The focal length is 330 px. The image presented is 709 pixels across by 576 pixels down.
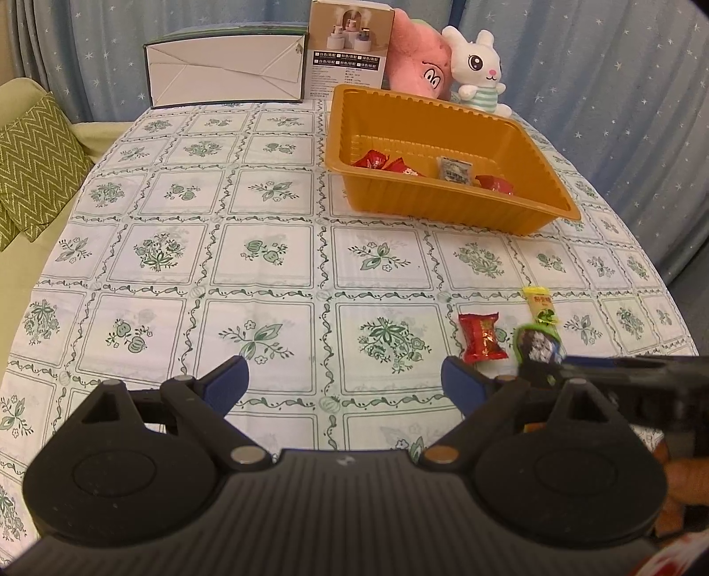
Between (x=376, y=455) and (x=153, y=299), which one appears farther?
(x=153, y=299)

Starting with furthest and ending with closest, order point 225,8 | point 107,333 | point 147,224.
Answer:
point 225,8
point 147,224
point 107,333

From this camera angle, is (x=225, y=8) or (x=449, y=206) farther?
(x=225, y=8)

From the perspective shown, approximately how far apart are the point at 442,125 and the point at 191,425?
447mm

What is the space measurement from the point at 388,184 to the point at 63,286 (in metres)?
0.312

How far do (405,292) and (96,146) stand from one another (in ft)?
3.660

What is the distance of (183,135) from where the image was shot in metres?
0.386

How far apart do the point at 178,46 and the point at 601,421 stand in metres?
0.608

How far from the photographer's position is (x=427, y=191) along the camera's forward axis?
28.1 cm

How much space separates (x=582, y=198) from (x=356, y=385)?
18.81 inches

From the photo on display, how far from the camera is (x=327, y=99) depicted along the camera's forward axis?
0.506 meters

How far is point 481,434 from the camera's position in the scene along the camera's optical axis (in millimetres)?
65

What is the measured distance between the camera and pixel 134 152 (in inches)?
13.83

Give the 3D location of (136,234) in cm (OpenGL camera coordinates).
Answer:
(-19.9, 4.4, -26.9)

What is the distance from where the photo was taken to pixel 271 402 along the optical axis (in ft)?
0.645

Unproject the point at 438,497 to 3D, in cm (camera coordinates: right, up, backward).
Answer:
(1.7, -3.9, -4.8)

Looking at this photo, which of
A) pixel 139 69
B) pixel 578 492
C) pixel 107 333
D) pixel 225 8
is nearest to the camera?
pixel 578 492

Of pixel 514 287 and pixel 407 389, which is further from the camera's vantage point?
pixel 514 287

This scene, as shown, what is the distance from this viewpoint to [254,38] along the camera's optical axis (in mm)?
391

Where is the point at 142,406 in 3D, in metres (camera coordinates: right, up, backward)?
(-0.060, -0.037, -0.079)

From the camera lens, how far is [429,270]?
0.935 feet

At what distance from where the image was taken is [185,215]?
0.960 ft

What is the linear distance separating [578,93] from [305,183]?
835 mm
